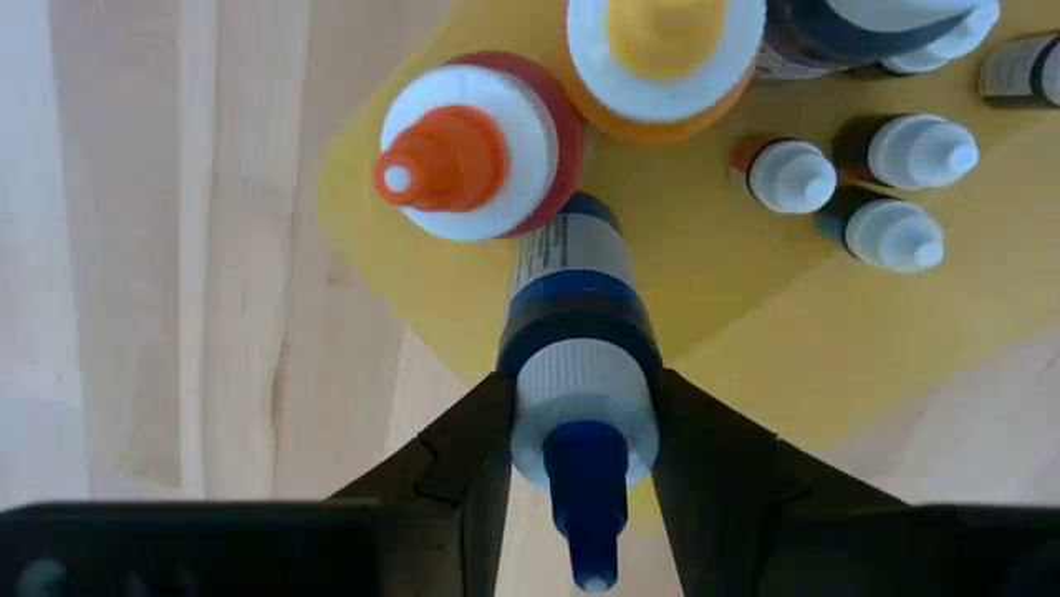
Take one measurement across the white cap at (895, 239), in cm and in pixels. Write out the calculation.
Real size ≈ 1.8 cm
Opposite edges: (888, 269), (904, 202)
Size in the image = √((904 − 888)² + (269 − 202)²) = 69 px
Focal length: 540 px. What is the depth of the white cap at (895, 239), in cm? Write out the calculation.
Depth = focal length × real size / size in the image = 540 × 1.8 / 69 = 14.1 cm
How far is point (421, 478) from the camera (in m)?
0.062
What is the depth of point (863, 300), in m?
0.176
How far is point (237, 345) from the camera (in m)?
0.220
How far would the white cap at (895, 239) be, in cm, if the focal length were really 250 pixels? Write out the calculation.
Depth = focal length × real size / size in the image = 250 × 1.8 / 69 = 6.5 cm
